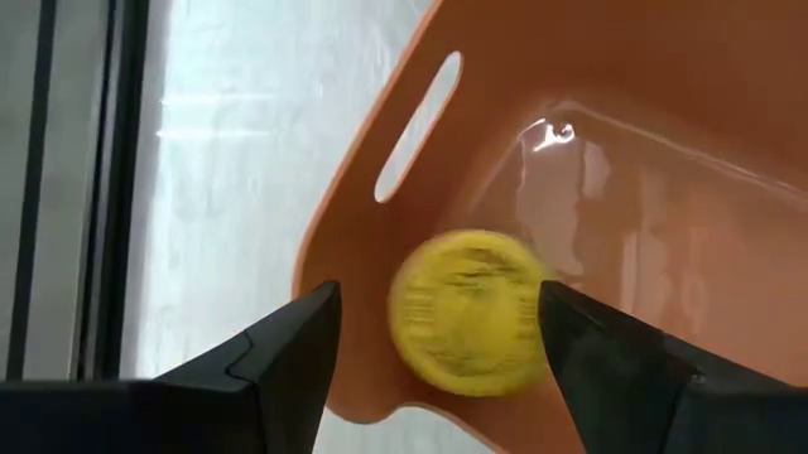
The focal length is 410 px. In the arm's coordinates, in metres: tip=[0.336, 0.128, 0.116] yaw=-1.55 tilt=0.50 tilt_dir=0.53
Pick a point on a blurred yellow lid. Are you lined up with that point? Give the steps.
Blurred yellow lid: pixel (470, 320)
Spot straight below the gripper: (454, 296)
Error right in the picture: about 0.005 m
Error up in the picture: about -0.007 m
Picture right, in the arm's axes = (cos(yaw), sin(yaw)) = (cos(-1.55), sin(-1.55)) = (0.021, -1.000)
Picture up, in the arm's axes = (-sin(yaw), cos(yaw)) = (1.000, 0.021)
Move = error right * picture right + error up * picture up = 0.005 * (0.021, -1.000) + (-0.007) * (1.000, 0.021) = (-0.007, -0.005) m
New position = tip + move = (0.336, 0.128) + (-0.007, -0.005) = (0.329, 0.123) m
Length of the move = sqrt((-0.007)^2 + (-0.005)^2) = 0.009 m
Lined up (within 0.02 m)? 0.009 < 0.02, so yes
